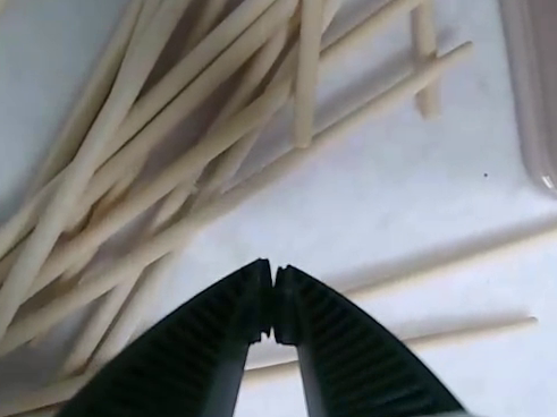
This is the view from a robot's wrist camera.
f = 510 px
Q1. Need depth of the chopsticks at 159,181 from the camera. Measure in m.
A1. Its depth is about 0.143 m.

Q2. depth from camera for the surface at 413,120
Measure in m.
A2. 0.156 m or so.

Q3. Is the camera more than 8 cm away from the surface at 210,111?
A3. yes

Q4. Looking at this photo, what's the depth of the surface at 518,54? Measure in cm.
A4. Close to 15.5 cm.

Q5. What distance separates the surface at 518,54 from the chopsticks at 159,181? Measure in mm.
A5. About 114 mm.

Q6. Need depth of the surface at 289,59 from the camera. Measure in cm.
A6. The surface at 289,59 sits about 14.4 cm away.

